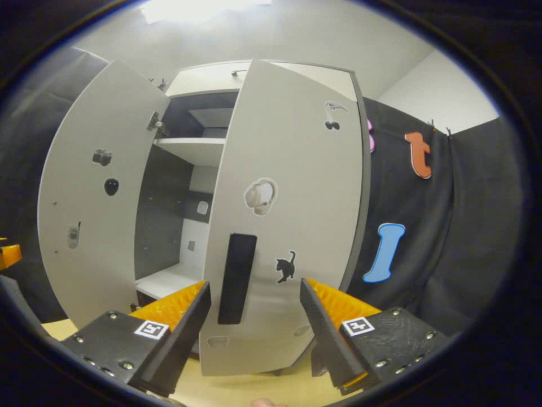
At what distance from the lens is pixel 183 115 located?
0.45 meters

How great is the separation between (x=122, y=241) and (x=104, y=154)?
0.709ft

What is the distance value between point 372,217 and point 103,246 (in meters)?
0.87

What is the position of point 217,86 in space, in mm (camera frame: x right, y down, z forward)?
(-126, -343, 358)

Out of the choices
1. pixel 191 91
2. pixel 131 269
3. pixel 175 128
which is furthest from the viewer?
pixel 175 128

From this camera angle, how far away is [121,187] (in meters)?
0.28

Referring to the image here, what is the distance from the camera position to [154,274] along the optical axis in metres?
0.42

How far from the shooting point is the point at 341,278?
288 mm

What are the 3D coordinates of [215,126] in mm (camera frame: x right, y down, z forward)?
(-196, -323, 591)

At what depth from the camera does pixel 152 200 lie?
401mm

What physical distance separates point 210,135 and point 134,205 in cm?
41.1

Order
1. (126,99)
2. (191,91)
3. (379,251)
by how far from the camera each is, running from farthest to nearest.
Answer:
(379,251)
(191,91)
(126,99)

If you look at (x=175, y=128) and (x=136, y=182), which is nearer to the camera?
(x=136, y=182)

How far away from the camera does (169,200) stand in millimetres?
476

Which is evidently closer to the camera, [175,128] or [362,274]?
[175,128]

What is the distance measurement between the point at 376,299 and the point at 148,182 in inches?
41.50

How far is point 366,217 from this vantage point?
0.998ft

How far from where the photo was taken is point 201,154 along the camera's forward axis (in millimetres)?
451

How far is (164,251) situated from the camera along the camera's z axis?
0.48 m

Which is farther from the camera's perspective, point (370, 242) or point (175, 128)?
point (370, 242)

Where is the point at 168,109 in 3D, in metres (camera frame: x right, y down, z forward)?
(-0.270, -0.297, 0.374)

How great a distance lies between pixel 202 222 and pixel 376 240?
695 millimetres

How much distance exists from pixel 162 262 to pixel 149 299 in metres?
0.15
